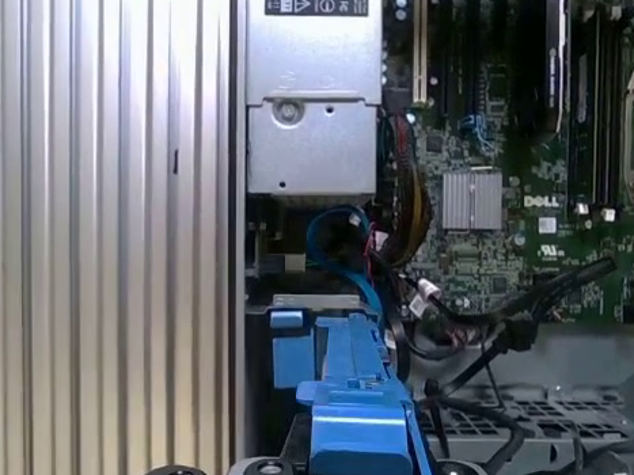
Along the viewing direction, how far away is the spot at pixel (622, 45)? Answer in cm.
40.3
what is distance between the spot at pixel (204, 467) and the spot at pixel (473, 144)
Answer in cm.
32.9
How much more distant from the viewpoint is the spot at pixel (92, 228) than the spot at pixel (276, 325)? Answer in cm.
15.8
